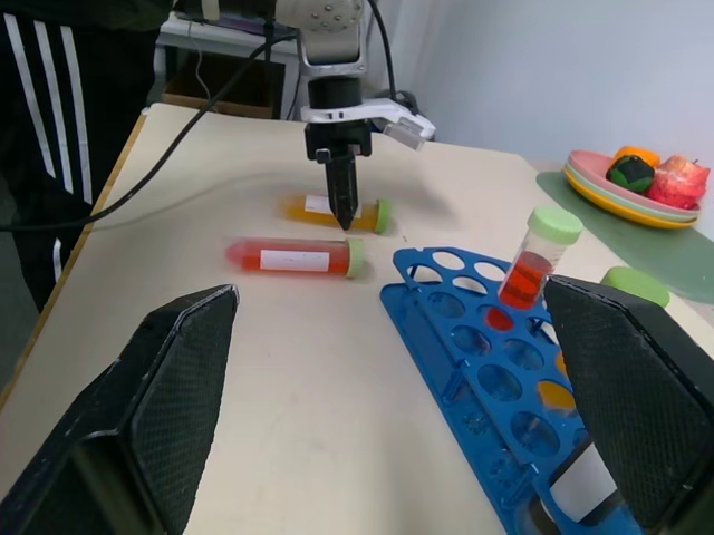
Question: Would pulling the yellow test tube toward the pale green screw cap near column 553, row 223 mean dragging it to the left in the image?
Options: yes | no
Answer: no

Question: With view-space z negative in front of the camera, would the pale green screw cap near column 553, row 223 or the yellow test tube have a z of greater magnitude? Answer the yellow test tube or the pale green screw cap near column 553, row 223.
Options: the yellow test tube | the pale green screw cap
Answer: the yellow test tube

Question: Always grabbing the leftmost remaining item in view, which of the yellow test tube or the pale green screw cap near column 553, row 223 gets picked second?
Options: the yellow test tube | the pale green screw cap
Answer: the pale green screw cap

Question: Suppose a depth sensor read the yellow test tube as exactly as far away as the pale green screw cap near column 553, row 223, and the reading for the pale green screw cap near column 553, row 223 was accurate. Was the reading for the yellow test tube too high or too low?
Options: too low | too high
Answer: too low

